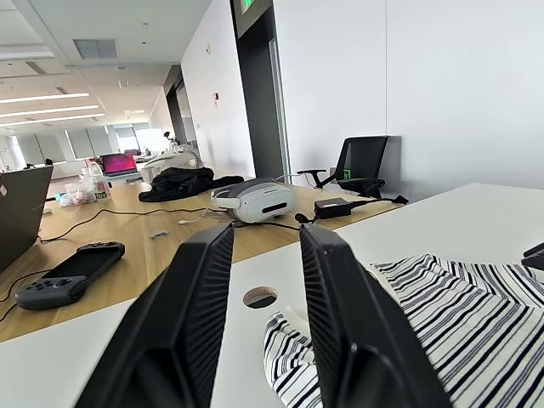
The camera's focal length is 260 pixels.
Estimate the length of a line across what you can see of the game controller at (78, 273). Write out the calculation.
Real span ≈ 18.8 cm
Opposite edges: (28, 308), (120, 244)
Span in pixels = √((120 − 28)² + (308 − 244)²) = 112 px
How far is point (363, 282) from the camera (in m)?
0.062
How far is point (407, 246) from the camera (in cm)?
43.4
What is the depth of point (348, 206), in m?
0.642
